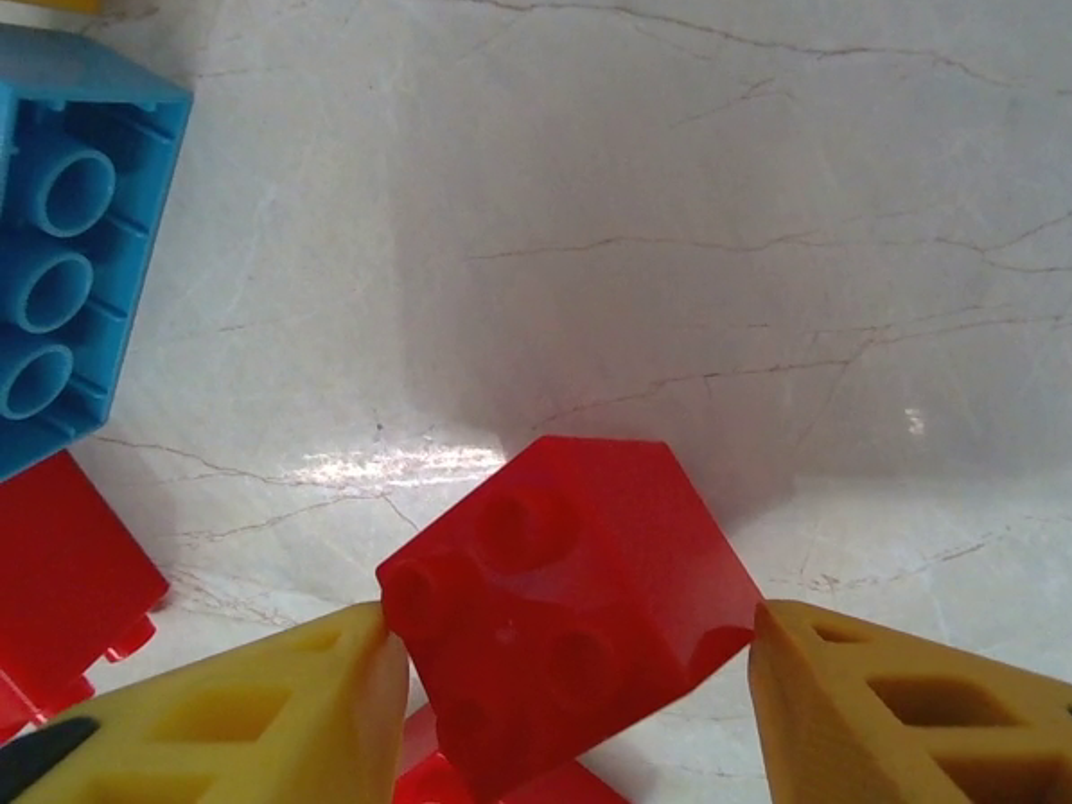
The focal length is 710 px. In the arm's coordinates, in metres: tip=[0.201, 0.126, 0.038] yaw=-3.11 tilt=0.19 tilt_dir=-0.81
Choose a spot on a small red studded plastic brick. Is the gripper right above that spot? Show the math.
Small red studded plastic brick: at (575, 562)
Going straight down, the gripper lands at: (577, 641)
Error right in the picture ≈ 0.001 m
Error up in the picture ≈ 0.017 m
Picture right, in the arm's axes = (cos(yaw), sin(yaw)) = (cos(-3.11), sin(-3.11)) = (-1.000, -0.032)
Picture up, in the arm's axes = (-sin(yaw), cos(yaw)) = (0.032, -1.000)
Move = error right · picture right + error up · picture up = 0.001 · (-1.000, -0.032) + 0.017 · (0.032, -1.000) = (0.000, -0.017) m
Goal = tip + move = (0.201, 0.126) + (0.000, -0.017) = (0.201, 0.109) m
Distance to move = √(0.000² + (-0.017)²) = 0.017 m
Lined up (within 0.02 m)? 0.017 < 0.02, so yes
